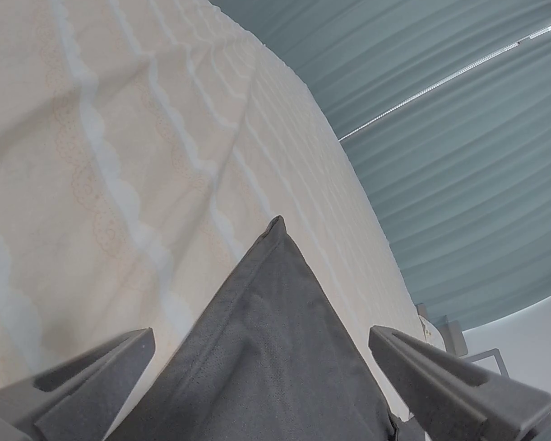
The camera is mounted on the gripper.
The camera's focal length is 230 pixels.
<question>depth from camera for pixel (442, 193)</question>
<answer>1305 mm</answer>
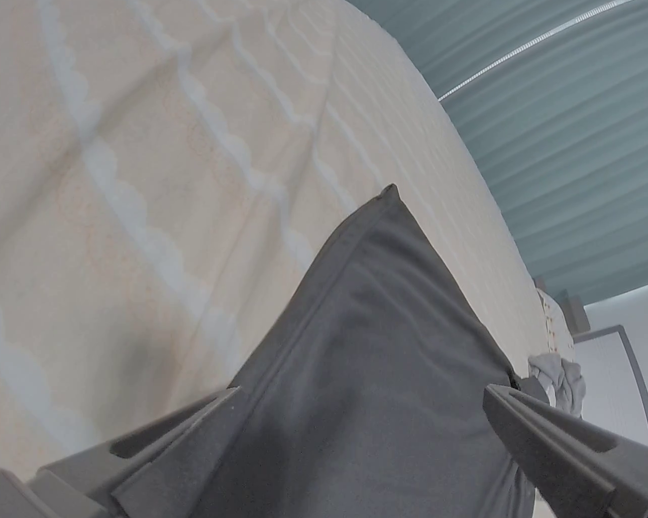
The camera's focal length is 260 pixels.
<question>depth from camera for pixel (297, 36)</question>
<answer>275 mm</answer>
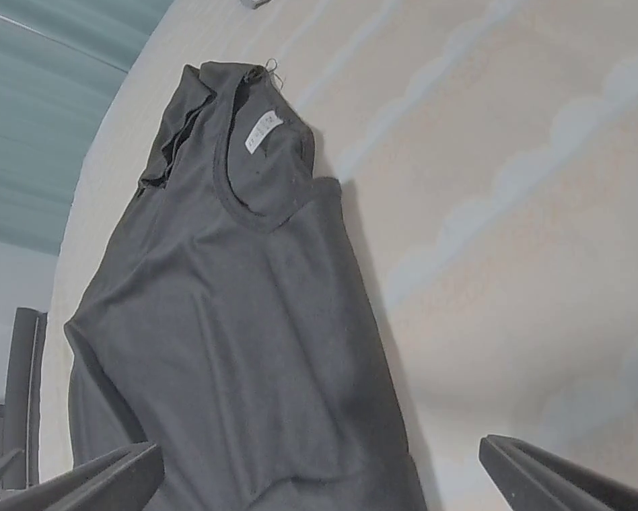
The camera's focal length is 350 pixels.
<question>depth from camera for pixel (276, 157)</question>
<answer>216 mm</answer>
